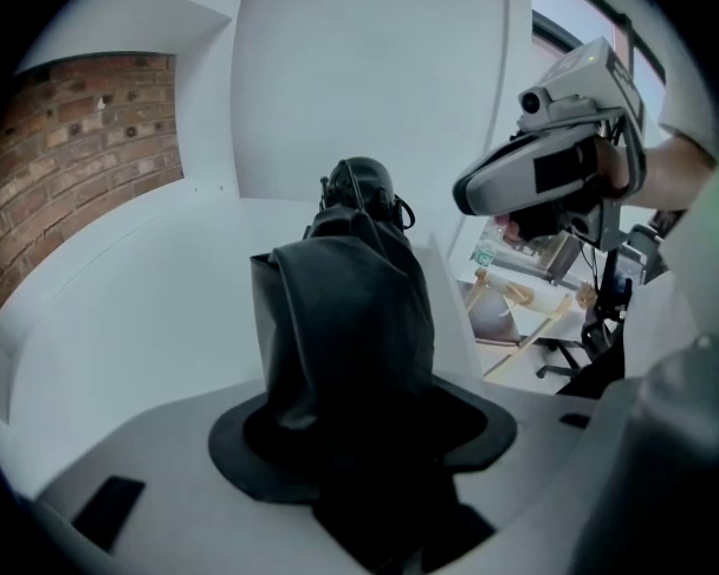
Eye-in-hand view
> Does the camera see the point at (517,182) from a shorter distance than the point at (462,221)? Answer yes or no.
yes
> From the camera's viewpoint, is the point at (252,252) closer in than the point at (435,273)? Answer yes or no.
yes
> Checking: how far is the point at (438,214) from the point at (462,221)?
10.6 centimetres
